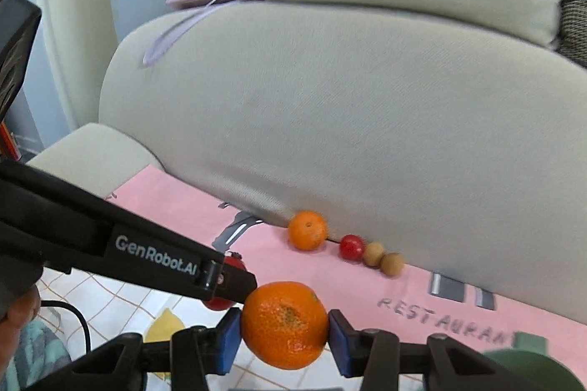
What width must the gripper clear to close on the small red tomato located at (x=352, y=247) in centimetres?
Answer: It measures about 2.8 cm.
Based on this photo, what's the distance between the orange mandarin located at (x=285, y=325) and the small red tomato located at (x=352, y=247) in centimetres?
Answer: Approximately 22.9 cm.
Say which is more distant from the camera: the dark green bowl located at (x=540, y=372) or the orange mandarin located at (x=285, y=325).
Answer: The dark green bowl, it's more distant.
